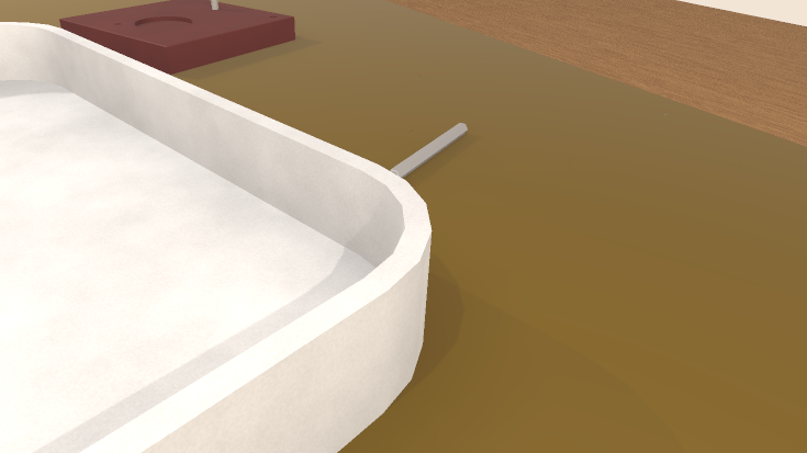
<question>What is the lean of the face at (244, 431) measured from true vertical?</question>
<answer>0 deg</answer>
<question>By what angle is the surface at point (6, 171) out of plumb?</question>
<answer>90 deg</answer>
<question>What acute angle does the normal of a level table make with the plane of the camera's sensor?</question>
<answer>32 deg</answer>
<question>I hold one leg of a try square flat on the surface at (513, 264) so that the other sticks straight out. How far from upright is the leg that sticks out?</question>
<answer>0 deg</answer>
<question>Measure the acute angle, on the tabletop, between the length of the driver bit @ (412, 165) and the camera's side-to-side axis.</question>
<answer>59 deg</answer>
